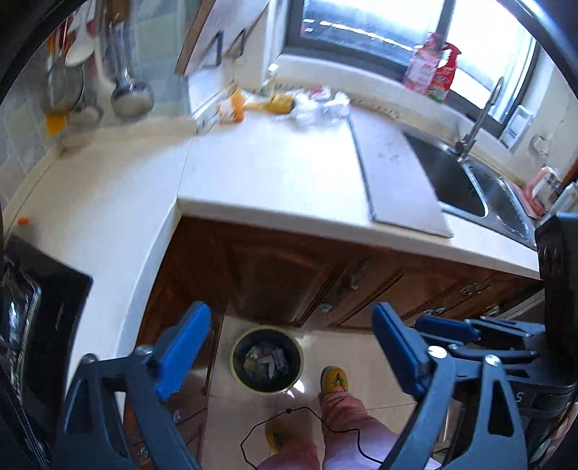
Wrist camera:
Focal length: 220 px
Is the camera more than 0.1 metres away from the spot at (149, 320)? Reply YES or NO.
YES
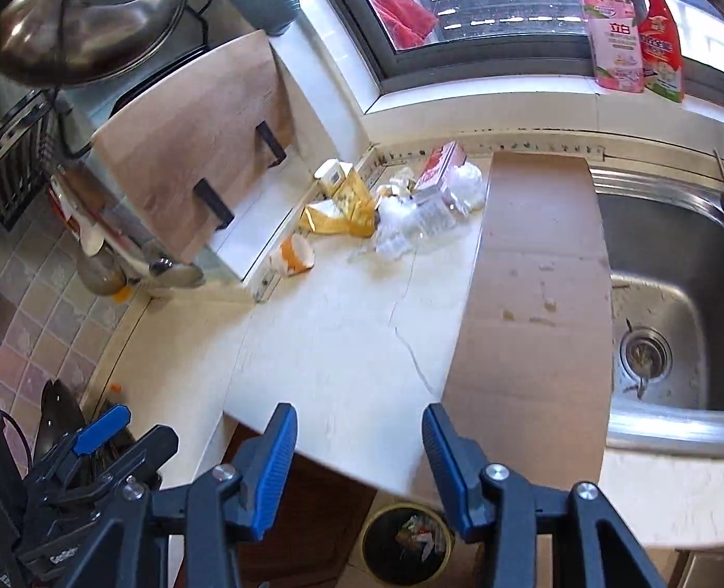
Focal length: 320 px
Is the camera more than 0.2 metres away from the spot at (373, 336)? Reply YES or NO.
YES
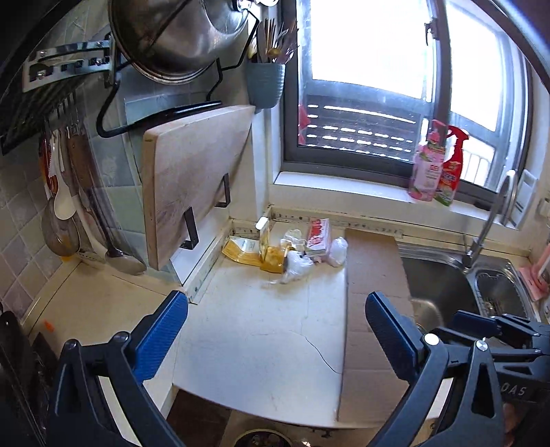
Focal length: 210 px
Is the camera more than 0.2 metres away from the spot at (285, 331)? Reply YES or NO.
YES
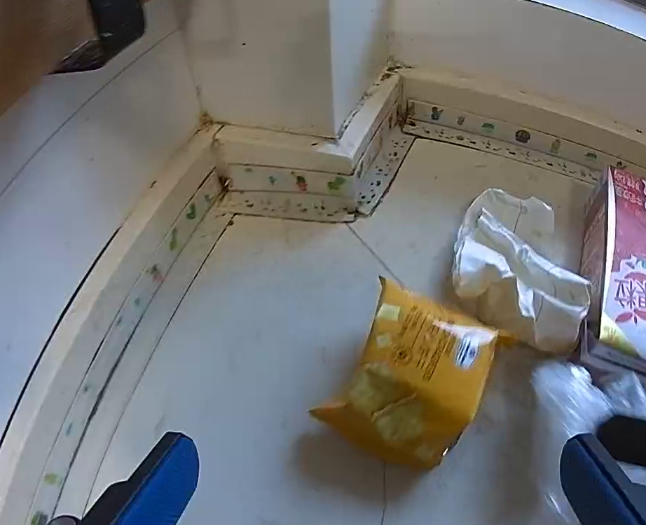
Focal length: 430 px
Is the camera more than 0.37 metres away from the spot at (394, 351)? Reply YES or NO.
NO
